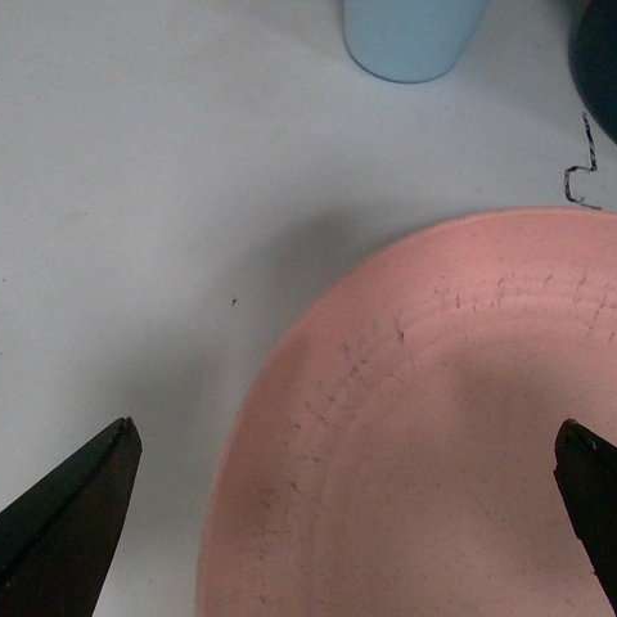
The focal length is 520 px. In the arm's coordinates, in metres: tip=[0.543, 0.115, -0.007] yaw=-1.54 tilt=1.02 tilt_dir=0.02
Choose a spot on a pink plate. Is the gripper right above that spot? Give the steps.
Pink plate: pixel (483, 426)
Spot straight below the gripper: (311, 481)
Error right in the picture ≈ 0.058 m
Error up in the picture ≈ 0.019 m
Picture right, in the arm's axes = (cos(yaw), sin(yaw)) = (cos(-1.54), sin(-1.54)) = (0.031, -1.000)
Picture up, in the arm's axes = (-sin(yaw), cos(yaw)) = (1.000, 0.031)
Move = error right × picture right + error up × picture up = 0.058 × (0.031, -1.000) + 0.019 × (1.000, 0.031) = (0.021, -0.057) m
New position = tip + move = (0.543, 0.115) + (0.021, -0.057) = (0.564, 0.058) m
Length of the move = √(0.021² + (-0.057)²) = 0.061 m
Lined up (within 0.02 m)? 0.061 ≥ 0.02, so no
